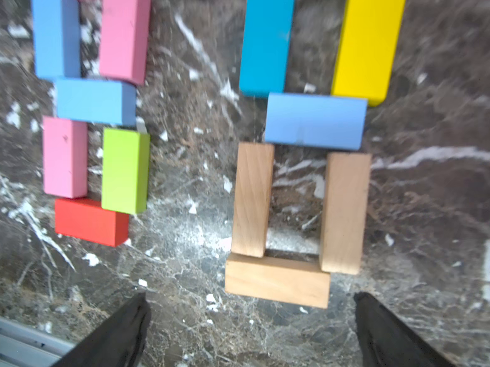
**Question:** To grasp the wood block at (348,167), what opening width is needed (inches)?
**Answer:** Something like 1.0 inches.

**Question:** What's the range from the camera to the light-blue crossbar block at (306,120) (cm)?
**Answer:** Its depth is about 13.6 centimetres.

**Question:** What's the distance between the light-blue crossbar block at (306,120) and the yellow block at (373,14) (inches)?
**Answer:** Just about 2.5 inches.

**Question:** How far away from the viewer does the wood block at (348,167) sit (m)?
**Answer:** Somewhere near 0.134 metres.

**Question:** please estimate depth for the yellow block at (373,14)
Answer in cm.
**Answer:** Around 12.1 centimetres.

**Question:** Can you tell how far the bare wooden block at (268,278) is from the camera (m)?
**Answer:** I'd estimate 0.151 metres.

